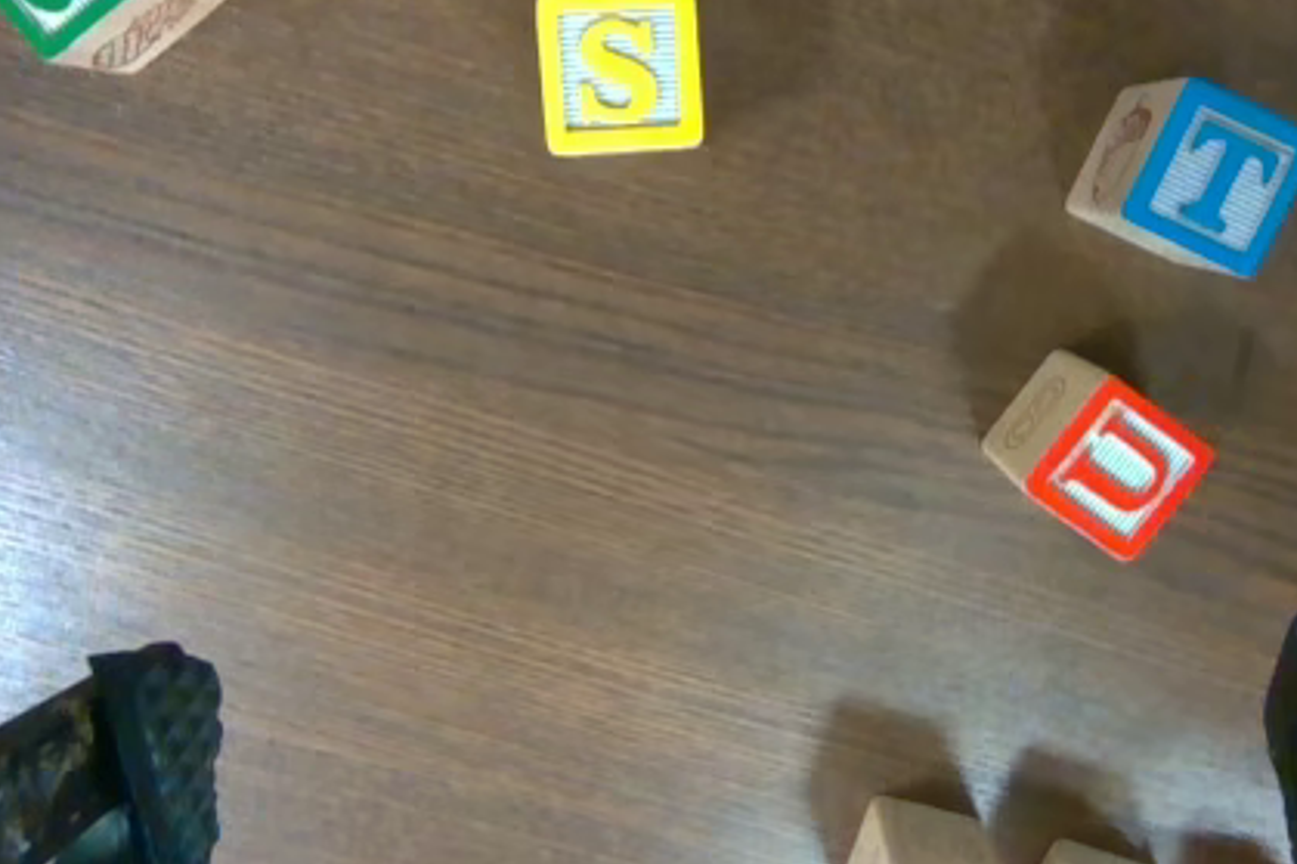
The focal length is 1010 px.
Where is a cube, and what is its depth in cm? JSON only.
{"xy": [1196, 168], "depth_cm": 19.6}
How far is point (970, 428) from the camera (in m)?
0.236
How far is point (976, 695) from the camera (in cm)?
24.8
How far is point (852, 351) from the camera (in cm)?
23.2
